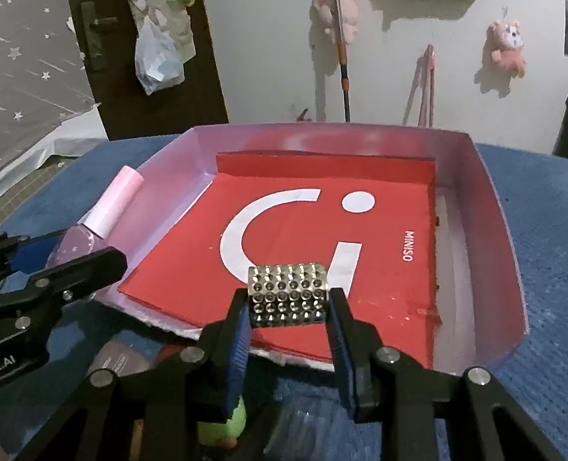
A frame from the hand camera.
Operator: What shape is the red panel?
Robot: Rectangular
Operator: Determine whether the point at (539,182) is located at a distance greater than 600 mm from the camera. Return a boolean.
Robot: False
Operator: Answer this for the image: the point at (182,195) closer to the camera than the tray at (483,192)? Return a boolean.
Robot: False
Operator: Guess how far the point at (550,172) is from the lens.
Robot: 296 mm
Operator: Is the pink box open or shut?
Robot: Open
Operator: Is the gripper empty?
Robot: No, it's holding a shiny studded object
